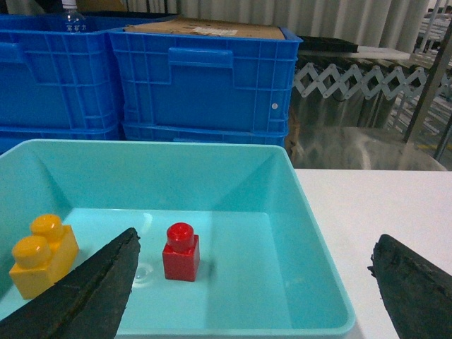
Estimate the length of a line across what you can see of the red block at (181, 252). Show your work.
Physical span ≈ 6.0 cm
Edges: (181, 222), (181, 280)
Span in pixels = 280 − 222 = 58 px
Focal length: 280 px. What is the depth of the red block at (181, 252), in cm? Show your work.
Distance = focal length × physical span / span in pixels = 280 × 6.0 / 58 = 29.0 cm
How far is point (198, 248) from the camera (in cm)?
29.2
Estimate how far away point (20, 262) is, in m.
0.241
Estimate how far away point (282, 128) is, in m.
0.520
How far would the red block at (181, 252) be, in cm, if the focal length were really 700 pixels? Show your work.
Distance = focal length × physical span / span in pixels = 700 × 6.0 / 58 = 72.4 cm
